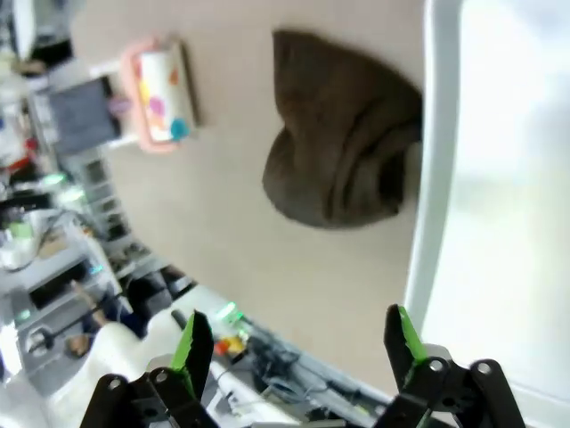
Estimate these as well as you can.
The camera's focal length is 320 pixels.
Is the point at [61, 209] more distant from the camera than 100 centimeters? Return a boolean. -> true
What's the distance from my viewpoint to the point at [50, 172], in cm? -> 186.5 centimeters
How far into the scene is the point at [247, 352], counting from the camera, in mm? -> 931 millimeters
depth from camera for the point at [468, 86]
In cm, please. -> 16.7 centimeters
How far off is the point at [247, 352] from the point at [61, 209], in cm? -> 165.6 centimeters
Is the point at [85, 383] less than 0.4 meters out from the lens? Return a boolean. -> false
